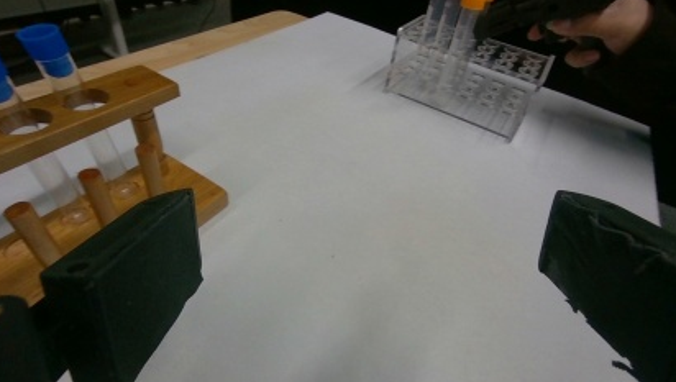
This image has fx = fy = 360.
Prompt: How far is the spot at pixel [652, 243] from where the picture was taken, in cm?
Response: 6.2 cm

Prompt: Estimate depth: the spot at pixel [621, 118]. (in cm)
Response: 46.1 cm

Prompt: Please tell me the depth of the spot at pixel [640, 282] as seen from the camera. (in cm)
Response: 6.3 cm

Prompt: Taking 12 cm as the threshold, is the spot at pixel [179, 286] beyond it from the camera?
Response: no

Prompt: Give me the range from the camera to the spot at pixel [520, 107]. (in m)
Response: 0.364 m

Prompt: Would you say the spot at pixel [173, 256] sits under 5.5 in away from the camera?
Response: yes

